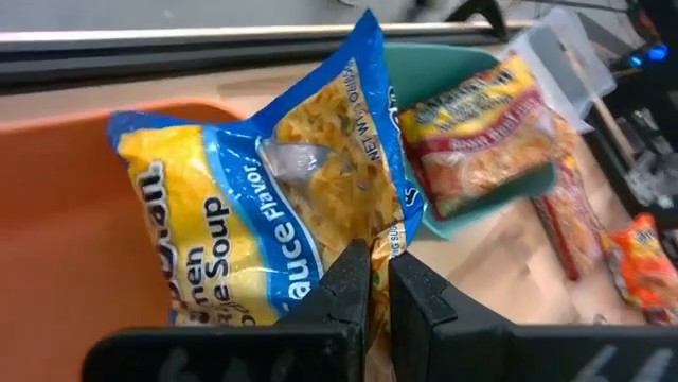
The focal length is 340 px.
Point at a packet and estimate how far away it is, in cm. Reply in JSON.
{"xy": [271, 186], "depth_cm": 12.1}
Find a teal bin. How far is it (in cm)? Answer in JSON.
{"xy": [429, 68], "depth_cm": 30.5}
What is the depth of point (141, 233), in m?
0.195
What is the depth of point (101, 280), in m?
0.178
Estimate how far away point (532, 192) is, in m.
0.314
